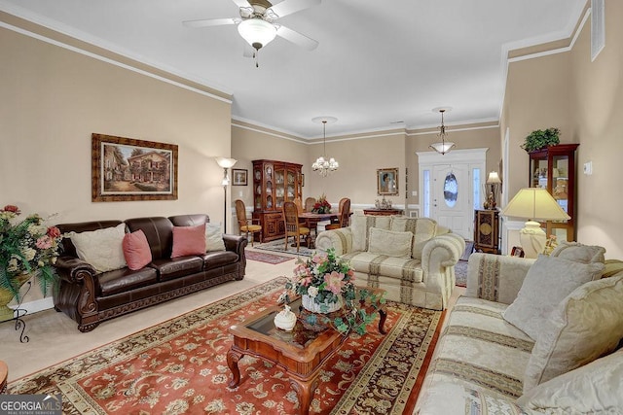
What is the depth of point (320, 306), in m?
2.029
